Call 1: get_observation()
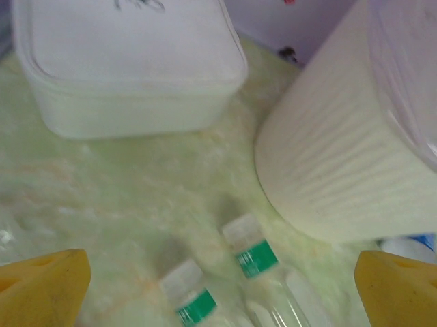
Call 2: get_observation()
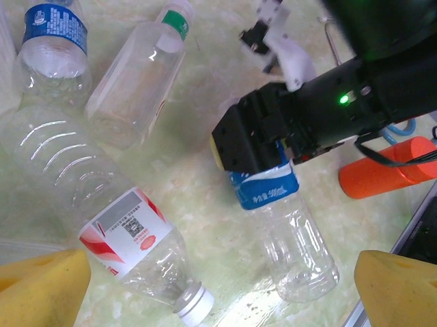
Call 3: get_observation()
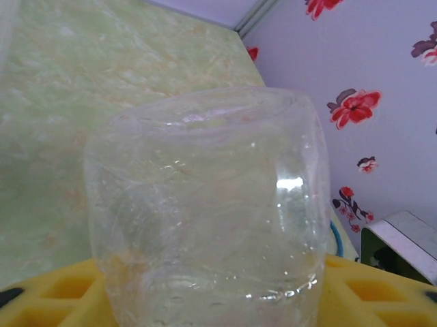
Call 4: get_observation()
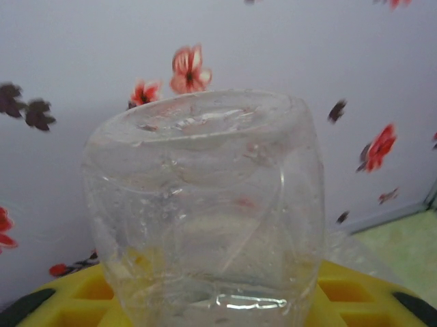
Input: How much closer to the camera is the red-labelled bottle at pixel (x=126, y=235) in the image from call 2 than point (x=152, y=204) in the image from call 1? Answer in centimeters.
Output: 9.7 centimetres
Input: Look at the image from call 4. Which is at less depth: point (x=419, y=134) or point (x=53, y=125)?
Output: point (x=53, y=125)
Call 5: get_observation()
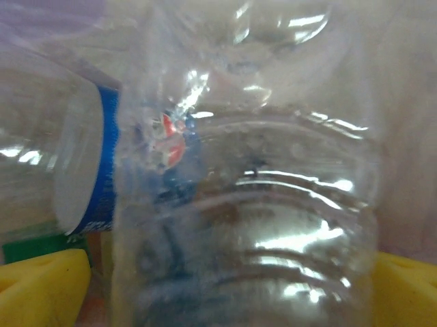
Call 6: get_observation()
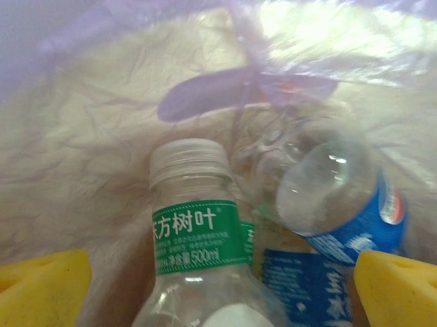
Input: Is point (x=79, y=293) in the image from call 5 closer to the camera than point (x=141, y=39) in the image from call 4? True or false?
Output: true
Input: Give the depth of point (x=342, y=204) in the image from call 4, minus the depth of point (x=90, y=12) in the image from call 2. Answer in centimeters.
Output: 30.8 centimetres
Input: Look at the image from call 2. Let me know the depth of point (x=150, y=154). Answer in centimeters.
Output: roughly 30.0 centimetres
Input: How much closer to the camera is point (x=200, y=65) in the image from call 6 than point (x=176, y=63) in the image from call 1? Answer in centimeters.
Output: 17.6 centimetres
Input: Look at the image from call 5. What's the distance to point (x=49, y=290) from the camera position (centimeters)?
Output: roughly 7.5 centimetres
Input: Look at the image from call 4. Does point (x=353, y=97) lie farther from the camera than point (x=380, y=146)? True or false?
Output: false
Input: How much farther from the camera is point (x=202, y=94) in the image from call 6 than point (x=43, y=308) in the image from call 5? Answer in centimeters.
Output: 4.2 centimetres
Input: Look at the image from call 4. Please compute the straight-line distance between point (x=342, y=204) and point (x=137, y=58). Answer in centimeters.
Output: roughly 56.0 centimetres
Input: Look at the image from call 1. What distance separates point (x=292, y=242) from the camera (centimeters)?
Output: roughly 34.4 centimetres
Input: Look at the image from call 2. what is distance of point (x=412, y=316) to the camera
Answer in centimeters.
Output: roughly 6.7 centimetres
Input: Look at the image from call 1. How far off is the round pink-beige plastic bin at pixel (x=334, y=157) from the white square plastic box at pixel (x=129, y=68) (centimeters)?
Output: roughly 20.5 centimetres
